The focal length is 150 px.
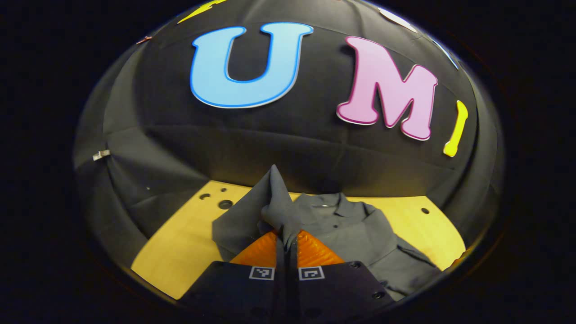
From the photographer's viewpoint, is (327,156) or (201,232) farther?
(327,156)

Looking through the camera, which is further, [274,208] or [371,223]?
[371,223]

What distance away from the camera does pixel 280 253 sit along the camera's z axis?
9.1 cm

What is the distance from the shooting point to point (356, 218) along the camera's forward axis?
400 mm

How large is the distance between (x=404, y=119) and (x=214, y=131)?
559mm

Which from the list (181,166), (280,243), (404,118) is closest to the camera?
(280,243)

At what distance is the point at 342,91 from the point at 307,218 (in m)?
0.405

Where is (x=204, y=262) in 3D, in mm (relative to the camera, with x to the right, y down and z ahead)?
(-180, 238, 204)

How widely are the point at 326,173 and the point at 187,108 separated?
0.494m

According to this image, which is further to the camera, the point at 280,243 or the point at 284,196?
the point at 284,196

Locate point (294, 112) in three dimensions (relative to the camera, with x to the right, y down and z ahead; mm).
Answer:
(18, -149, 330)

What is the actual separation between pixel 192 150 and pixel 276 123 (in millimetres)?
323

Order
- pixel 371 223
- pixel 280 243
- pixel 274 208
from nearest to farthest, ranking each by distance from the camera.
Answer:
pixel 280 243 → pixel 274 208 → pixel 371 223

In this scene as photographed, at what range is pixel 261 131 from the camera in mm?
369

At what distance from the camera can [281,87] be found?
29.2 centimetres

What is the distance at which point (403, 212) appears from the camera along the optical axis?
1.337 feet

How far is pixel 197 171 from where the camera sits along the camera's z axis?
502mm

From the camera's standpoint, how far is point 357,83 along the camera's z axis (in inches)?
10.50

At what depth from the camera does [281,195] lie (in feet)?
0.474

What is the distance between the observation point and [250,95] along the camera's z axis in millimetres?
305

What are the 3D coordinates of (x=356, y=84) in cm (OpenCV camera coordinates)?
(16.6, -22.4, 26.9)

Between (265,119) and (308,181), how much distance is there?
264mm

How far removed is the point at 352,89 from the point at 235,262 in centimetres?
40.2
